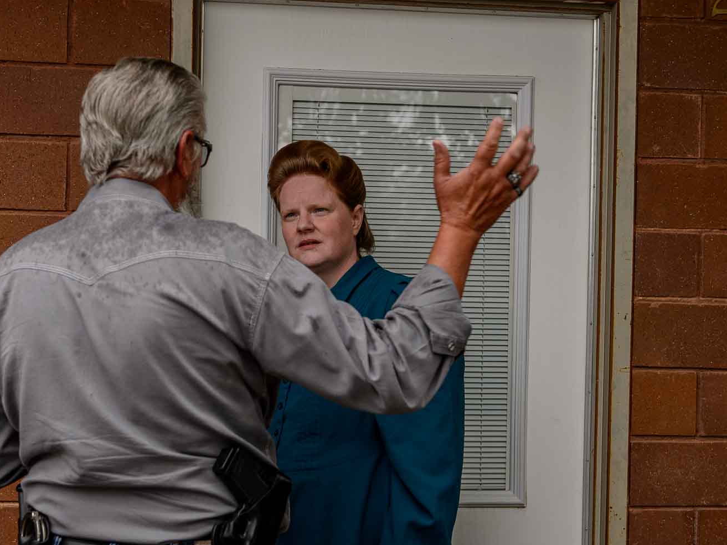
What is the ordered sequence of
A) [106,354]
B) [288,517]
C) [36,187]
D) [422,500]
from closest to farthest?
[106,354] → [288,517] → [422,500] → [36,187]

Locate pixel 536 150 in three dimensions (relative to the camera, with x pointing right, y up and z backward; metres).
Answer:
(0.49, 0.34, -2.75)

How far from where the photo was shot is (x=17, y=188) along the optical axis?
2.46 m

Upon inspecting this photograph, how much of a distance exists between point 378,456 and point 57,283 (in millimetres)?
899

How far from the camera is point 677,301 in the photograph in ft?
8.90

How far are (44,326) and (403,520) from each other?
901mm

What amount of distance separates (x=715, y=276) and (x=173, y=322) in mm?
1858

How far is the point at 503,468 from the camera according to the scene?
8.95 feet

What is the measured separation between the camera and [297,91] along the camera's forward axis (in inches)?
105

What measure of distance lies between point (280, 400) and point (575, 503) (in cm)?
109

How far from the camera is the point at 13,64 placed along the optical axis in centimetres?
247

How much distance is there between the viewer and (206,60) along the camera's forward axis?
8.55 ft

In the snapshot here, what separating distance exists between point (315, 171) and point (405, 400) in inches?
36.9

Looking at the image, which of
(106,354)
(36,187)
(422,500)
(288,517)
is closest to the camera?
(106,354)

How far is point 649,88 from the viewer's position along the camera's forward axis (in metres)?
2.71

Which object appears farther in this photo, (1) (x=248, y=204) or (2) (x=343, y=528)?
(1) (x=248, y=204)

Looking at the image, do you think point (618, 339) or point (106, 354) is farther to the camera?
point (618, 339)

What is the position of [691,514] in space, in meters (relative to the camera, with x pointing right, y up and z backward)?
(0.92, -0.68, -2.71)

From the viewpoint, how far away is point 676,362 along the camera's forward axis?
271 cm

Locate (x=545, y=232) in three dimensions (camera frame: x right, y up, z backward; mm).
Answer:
(515, 112, -2748)

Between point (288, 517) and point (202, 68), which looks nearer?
point (288, 517)

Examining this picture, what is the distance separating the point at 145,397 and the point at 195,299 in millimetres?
164

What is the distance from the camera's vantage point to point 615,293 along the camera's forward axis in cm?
268
